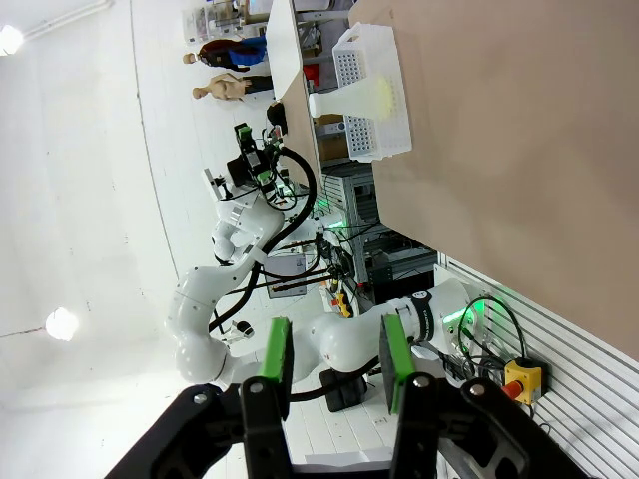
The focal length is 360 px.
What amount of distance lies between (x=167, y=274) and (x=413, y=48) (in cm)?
451.9

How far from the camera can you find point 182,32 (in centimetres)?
375.4

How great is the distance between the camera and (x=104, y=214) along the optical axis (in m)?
4.003

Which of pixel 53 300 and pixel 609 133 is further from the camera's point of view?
pixel 53 300

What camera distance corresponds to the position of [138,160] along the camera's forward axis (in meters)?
3.994

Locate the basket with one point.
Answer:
[377,141]

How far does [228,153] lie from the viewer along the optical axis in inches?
171.54

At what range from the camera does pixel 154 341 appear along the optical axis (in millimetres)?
4389

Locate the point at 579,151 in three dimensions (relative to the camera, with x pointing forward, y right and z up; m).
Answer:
(0.313, 0.278, 0.104)

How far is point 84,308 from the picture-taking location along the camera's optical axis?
416.7 cm

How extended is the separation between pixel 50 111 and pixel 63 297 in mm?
2488

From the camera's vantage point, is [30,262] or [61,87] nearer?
[61,87]

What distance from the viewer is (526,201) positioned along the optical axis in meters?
0.420

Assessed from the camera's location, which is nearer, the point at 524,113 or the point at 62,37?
the point at 524,113

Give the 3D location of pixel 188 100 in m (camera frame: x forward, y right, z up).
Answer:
(4.021, -1.652, 1.813)

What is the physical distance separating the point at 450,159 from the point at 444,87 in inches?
4.84

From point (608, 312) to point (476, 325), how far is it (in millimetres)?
515

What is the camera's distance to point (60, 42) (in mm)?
3248
